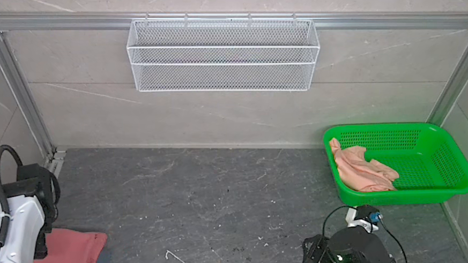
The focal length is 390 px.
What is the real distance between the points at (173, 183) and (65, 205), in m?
0.308
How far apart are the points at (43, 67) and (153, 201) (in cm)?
46.8
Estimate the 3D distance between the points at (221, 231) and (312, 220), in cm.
25.1
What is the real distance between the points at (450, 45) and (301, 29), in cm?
40.6
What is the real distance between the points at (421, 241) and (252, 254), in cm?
44.8
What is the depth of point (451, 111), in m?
1.132
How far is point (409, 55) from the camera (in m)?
1.018
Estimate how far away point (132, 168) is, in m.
1.181
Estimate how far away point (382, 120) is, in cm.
118.7
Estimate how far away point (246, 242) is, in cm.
101.9
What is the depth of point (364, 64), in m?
1.047
